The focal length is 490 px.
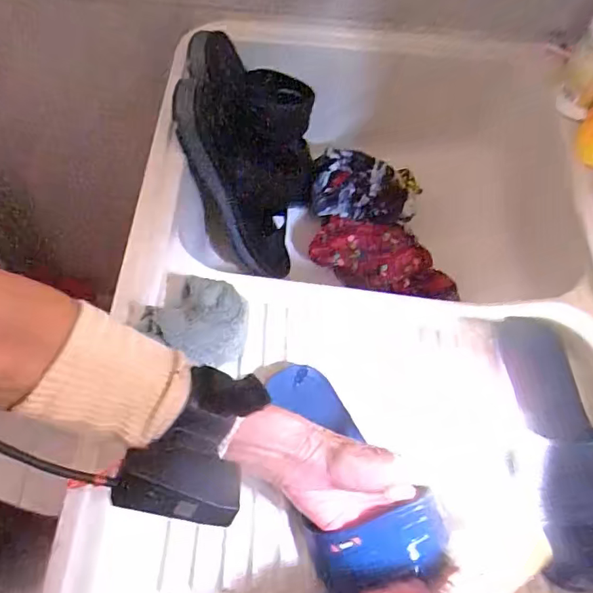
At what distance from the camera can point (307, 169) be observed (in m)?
0.730

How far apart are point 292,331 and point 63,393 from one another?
273mm

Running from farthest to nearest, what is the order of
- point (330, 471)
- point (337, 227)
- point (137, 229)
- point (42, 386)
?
point (337, 227) > point (137, 229) > point (330, 471) > point (42, 386)

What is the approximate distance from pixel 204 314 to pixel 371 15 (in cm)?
51.0

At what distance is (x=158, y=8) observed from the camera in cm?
69.6

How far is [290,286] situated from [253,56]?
0.388 m

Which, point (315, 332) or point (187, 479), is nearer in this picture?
point (187, 479)

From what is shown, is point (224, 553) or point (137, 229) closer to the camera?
point (224, 553)

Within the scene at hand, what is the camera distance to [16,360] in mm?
244

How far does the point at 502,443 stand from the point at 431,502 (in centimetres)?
14.9

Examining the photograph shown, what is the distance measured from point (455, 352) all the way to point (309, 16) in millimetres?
486

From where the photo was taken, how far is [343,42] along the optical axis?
69.7 cm

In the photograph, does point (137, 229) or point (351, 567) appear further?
point (137, 229)

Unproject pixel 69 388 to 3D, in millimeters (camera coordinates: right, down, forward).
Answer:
(-122, 50, 262)

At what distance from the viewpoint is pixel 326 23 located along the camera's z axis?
67.0 centimetres

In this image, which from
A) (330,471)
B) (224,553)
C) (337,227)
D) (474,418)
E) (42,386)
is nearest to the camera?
(42,386)

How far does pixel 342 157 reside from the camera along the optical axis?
72.4cm

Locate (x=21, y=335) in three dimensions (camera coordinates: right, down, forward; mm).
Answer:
(-138, 20, 244)

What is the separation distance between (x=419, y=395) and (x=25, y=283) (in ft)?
1.300

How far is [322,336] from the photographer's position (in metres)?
0.515

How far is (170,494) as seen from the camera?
271mm

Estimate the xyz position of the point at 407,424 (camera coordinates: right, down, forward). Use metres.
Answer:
(0.115, 0.133, 0.507)

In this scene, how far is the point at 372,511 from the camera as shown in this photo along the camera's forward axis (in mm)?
371
